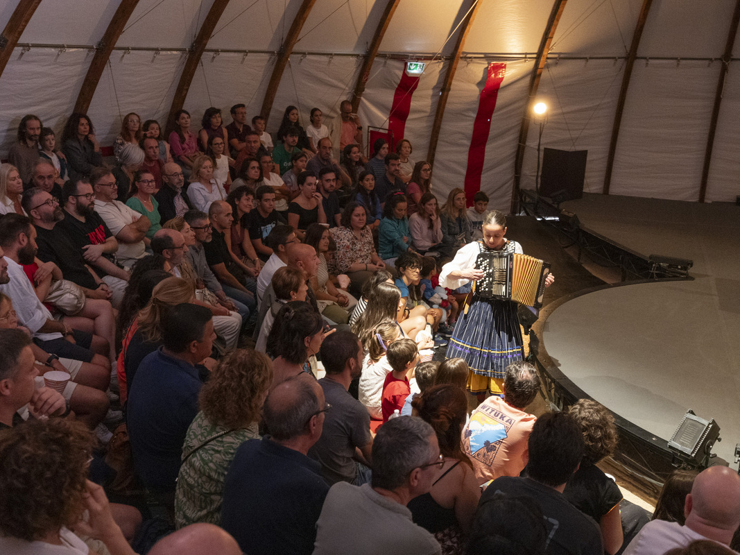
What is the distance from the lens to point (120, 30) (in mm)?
7259

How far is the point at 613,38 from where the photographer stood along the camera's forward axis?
11009 millimetres

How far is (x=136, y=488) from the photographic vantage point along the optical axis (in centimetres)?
324

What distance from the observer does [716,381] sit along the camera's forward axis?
4.94 meters

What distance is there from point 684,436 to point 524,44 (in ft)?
29.1

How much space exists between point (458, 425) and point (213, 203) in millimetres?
3789

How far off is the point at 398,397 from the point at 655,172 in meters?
9.94

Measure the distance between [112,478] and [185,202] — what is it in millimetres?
3840

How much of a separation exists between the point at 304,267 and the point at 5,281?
194 cm

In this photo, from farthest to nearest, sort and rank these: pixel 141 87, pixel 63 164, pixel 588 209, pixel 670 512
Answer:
pixel 588 209
pixel 141 87
pixel 63 164
pixel 670 512

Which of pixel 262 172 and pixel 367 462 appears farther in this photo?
pixel 262 172

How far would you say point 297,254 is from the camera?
479 centimetres

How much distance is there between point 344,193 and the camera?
29.6 feet

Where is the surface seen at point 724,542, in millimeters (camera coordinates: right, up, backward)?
(1203, -901, -2186)

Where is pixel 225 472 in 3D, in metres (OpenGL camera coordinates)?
(-0.55, -0.74, -2.44)

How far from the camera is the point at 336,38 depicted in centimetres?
991

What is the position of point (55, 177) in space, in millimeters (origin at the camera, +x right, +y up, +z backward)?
(-2868, 909, -5888)

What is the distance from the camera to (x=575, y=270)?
363 inches

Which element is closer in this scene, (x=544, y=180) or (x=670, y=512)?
(x=670, y=512)

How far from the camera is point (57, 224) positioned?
4875mm

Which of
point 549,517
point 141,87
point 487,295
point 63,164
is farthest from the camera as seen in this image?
point 141,87

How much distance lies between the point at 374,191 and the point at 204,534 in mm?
7158

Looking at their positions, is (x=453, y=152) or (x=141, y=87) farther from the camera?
(x=453, y=152)
